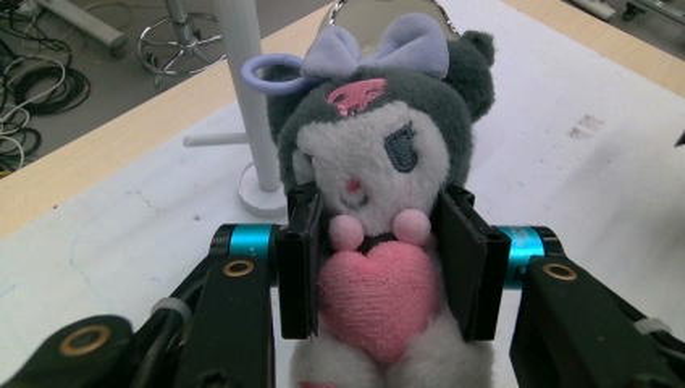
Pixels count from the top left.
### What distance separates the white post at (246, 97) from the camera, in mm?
212 millimetres, roughly.

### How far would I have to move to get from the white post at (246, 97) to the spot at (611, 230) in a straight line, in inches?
About 13.6 inches apart.

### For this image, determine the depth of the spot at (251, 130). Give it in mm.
Looks like 236 millimetres.

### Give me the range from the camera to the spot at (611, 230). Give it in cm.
The spot at (611, 230) sits about 32.8 centimetres away.

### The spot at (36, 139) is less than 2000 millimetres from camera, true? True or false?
True.

